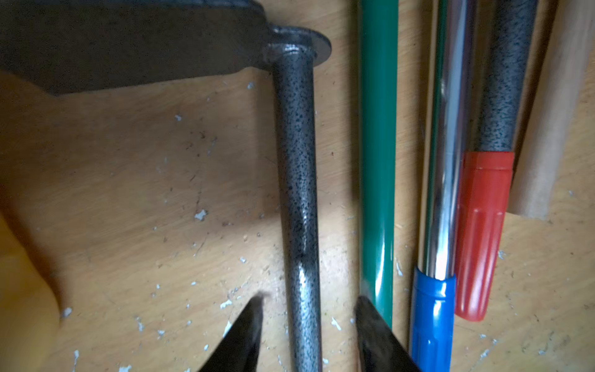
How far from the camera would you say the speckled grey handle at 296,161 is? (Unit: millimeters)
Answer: Maybe 105 mm.
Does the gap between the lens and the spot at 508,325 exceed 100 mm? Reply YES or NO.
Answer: YES
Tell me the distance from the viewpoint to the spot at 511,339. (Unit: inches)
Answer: Looks like 7.4 in.
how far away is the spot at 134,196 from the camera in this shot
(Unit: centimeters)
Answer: Depth: 12.2 cm.
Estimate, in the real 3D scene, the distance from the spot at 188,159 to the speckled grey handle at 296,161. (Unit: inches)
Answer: Just about 2.7 in.
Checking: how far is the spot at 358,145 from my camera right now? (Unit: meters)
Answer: Roughly 0.126 m from the viewpoint.
